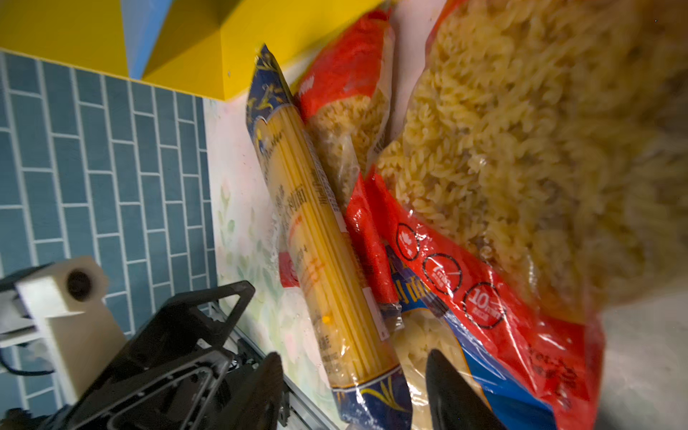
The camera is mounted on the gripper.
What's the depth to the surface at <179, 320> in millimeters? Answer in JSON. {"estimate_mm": 205}
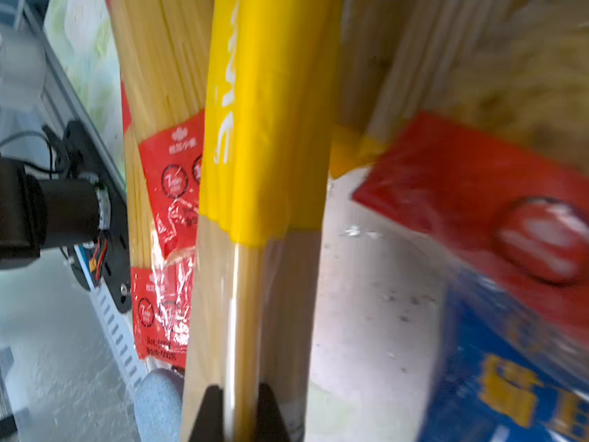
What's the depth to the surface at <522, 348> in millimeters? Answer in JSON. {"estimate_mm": 125}
